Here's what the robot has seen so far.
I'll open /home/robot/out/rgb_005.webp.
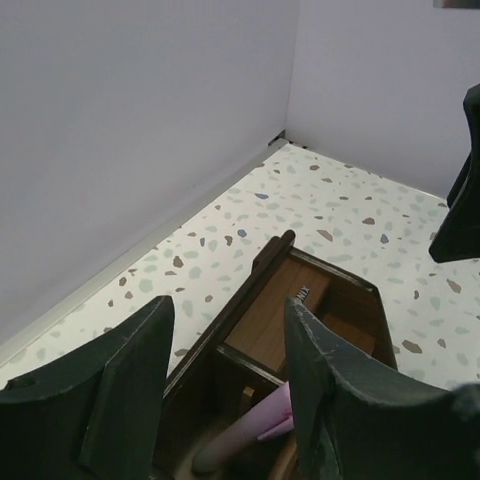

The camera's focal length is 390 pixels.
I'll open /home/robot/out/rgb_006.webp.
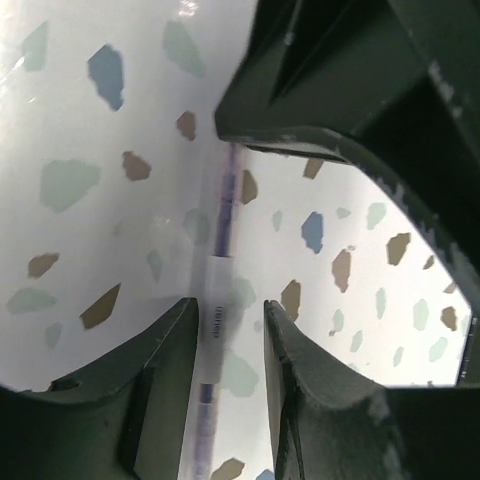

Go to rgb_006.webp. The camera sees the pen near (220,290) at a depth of 158 mm.
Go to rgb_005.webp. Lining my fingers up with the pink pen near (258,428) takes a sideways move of 13 mm right.
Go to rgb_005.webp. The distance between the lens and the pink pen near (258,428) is 213 mm.
